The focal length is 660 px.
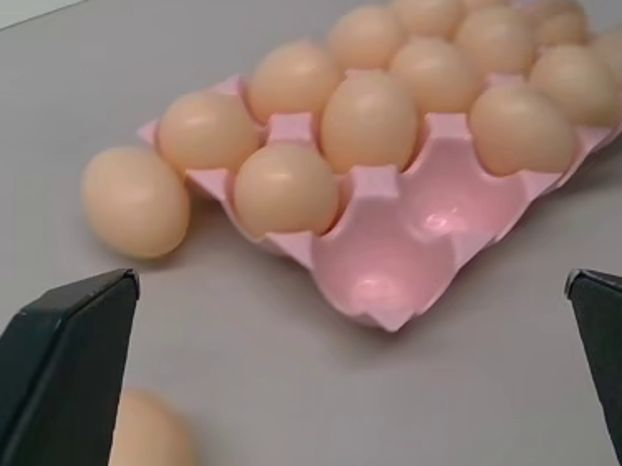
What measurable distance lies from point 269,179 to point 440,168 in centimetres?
7.5

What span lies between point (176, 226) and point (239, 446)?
0.278 feet

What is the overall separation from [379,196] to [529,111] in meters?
0.069

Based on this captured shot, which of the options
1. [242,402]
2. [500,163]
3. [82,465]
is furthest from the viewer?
[500,163]

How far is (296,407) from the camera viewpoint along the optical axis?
0.684 feet

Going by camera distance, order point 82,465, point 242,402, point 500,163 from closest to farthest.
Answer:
1. point 82,465
2. point 242,402
3. point 500,163

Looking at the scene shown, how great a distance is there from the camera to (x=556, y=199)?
0.293 metres

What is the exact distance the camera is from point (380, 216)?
23.8 cm

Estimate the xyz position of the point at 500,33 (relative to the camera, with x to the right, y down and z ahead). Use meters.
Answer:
(0.085, -0.090, 0.300)

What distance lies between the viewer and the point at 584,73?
278 mm

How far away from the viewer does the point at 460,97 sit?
0.273 meters

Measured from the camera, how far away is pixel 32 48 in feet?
1.159

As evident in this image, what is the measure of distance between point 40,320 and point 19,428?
1.6 cm

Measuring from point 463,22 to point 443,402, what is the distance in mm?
182

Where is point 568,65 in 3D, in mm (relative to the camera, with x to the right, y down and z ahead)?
(108, -70, 280)

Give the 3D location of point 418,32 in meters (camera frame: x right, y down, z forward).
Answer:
(0.051, -0.096, 0.317)

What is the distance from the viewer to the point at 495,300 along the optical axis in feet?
0.814

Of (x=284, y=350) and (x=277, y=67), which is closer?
(x=284, y=350)

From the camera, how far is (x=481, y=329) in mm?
237

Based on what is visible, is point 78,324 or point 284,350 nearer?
point 78,324

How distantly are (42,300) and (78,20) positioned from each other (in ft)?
1.116

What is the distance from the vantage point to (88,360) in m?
0.077

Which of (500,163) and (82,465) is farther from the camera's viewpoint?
(500,163)
